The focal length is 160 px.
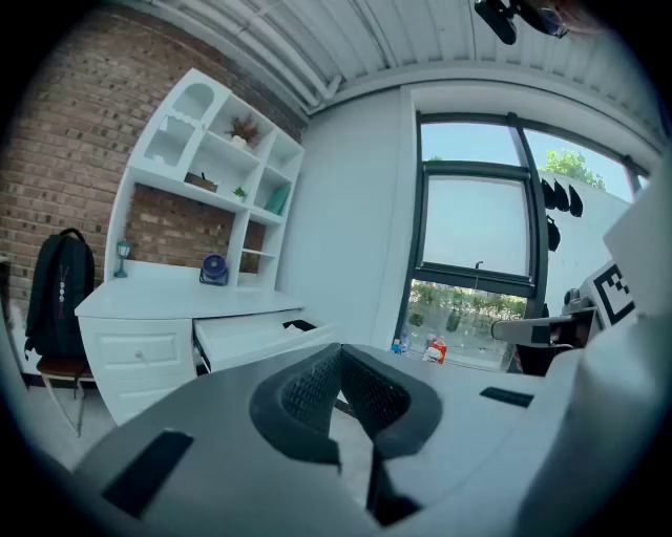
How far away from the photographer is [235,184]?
945mm

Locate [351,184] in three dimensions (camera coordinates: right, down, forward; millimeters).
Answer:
(100, -604, 1084)

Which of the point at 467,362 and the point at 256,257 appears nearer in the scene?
the point at 467,362

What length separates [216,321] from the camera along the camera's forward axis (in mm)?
511

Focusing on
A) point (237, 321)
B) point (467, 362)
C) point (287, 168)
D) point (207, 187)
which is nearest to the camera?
point (237, 321)

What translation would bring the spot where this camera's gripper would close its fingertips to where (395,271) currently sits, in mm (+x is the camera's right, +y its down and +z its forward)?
(311, -27, 737)

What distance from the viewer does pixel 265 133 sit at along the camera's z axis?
0.889m

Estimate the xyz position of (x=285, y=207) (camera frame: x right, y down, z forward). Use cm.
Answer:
(-39.3, -44.5, 111.6)

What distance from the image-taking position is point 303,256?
122.4 centimetres

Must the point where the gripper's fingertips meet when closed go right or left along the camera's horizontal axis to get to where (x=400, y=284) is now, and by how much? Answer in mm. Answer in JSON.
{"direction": "right", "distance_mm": 347}

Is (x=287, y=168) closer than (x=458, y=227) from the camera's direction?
No

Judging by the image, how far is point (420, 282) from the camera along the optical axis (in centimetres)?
106.3

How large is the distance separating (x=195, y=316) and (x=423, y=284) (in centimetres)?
127.9

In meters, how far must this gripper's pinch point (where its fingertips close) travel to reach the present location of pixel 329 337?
0.659

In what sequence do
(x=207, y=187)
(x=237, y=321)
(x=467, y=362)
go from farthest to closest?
(x=467, y=362), (x=207, y=187), (x=237, y=321)

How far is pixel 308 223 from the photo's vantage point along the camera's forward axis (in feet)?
4.082

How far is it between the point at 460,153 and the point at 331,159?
1.082m

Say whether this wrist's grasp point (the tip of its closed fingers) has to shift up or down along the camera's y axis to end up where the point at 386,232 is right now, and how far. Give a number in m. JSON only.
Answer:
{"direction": "up", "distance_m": 0.257}

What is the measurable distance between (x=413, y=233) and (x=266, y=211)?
101.9 cm

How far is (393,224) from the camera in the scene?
0.882 m

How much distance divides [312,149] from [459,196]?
1.391 m

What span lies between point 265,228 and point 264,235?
0.065 m

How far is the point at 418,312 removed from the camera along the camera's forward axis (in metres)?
1.046

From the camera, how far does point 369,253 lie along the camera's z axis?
95.6 cm

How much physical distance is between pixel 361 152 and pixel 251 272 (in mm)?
1327

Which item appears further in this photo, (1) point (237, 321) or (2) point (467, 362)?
(2) point (467, 362)

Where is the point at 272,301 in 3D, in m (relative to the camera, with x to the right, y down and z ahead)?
(-0.357, 0.194, 0.824)
